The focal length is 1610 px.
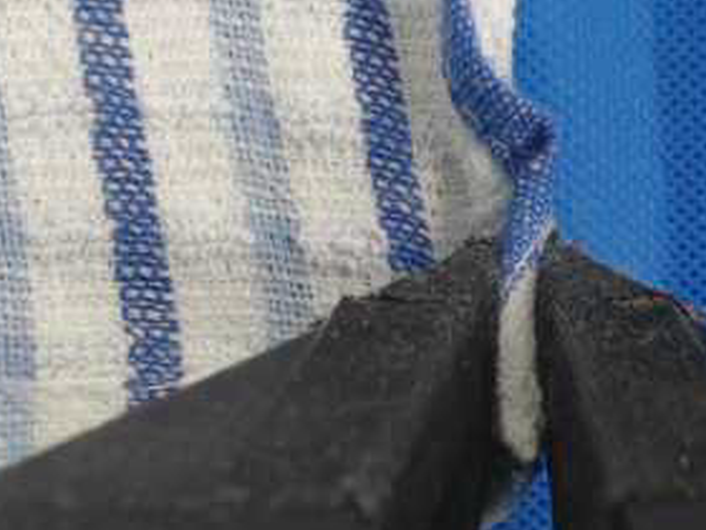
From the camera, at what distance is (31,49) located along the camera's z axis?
171mm

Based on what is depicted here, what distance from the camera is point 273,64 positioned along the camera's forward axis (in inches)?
6.70

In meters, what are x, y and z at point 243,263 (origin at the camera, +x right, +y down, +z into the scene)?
(-0.011, 0.000, 0.168)

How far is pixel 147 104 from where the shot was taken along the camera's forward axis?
0.557 ft

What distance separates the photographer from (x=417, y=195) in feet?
0.553

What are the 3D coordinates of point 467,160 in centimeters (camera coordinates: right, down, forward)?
(1.2, -1.1, 16.8)

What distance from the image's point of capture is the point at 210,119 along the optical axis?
17.0cm

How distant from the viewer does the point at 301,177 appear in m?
0.169

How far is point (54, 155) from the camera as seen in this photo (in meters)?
0.170

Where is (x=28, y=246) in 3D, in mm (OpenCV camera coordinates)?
(-33, -2, 169)

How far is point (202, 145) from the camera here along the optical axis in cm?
16.9

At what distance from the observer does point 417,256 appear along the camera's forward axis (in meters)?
0.168
